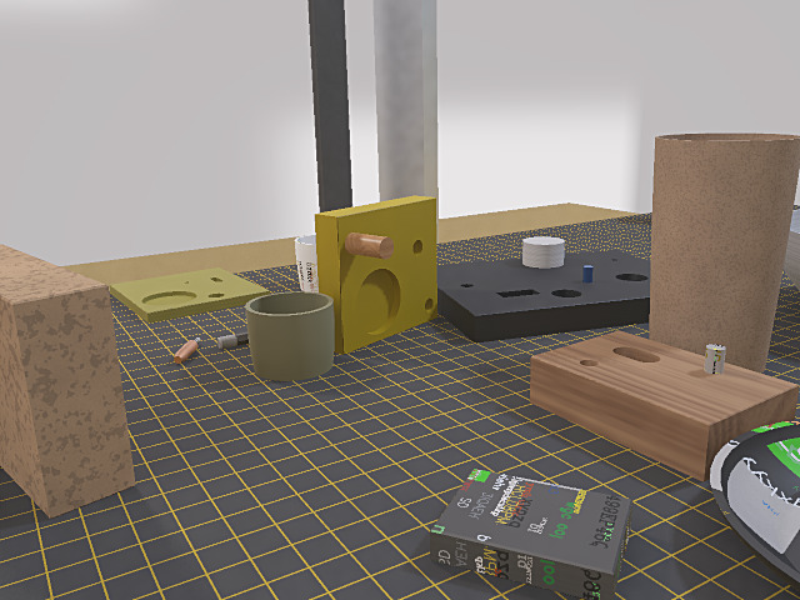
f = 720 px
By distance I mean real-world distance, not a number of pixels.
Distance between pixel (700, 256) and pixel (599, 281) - 17.8 cm
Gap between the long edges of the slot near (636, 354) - 1.6 cm
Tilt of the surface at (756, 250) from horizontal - 88 deg
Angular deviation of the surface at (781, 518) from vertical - 89 deg
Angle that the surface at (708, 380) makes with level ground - 1 deg
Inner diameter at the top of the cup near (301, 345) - 5.3 cm
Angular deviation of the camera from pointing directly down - 74 deg
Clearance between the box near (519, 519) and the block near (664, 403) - 5.8 cm
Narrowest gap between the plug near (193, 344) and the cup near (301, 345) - 5.1 cm
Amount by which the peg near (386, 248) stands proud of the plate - 3.2 cm
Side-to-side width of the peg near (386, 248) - 1.5 cm
